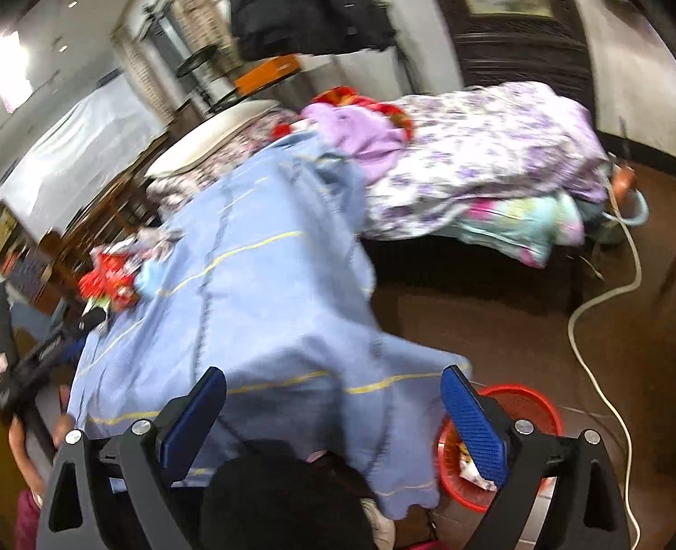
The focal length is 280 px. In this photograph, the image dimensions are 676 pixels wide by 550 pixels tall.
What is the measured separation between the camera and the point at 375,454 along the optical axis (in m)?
0.211

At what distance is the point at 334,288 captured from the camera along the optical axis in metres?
0.239

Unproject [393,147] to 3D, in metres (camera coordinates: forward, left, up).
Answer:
(0.579, -0.127, 0.292)

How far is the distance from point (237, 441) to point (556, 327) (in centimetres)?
70.8

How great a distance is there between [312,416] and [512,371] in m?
0.528

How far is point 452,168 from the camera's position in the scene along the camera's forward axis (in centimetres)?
46.8

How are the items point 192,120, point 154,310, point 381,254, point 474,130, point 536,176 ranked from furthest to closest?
point 192,120, point 381,254, point 474,130, point 536,176, point 154,310

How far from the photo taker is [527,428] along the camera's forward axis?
0.060 meters

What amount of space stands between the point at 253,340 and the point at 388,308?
626 mm

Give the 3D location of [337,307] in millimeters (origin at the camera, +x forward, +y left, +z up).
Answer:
(206, 0, -24)

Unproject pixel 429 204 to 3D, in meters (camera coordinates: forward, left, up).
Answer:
(0.514, -0.180, 0.140)

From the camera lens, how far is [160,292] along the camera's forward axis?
27.9 cm

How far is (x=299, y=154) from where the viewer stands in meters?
0.529

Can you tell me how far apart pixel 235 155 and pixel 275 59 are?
63.8cm

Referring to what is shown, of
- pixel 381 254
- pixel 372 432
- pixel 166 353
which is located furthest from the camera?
pixel 381 254

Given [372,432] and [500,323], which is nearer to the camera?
[372,432]

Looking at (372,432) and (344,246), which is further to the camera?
(344,246)

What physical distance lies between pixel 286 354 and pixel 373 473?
16.5 centimetres

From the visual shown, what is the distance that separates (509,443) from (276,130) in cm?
131.0

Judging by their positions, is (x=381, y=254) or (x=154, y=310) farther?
(x=381, y=254)

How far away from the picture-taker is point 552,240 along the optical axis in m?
0.395

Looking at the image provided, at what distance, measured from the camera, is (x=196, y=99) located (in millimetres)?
1976

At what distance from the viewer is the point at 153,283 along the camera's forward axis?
0.288 m
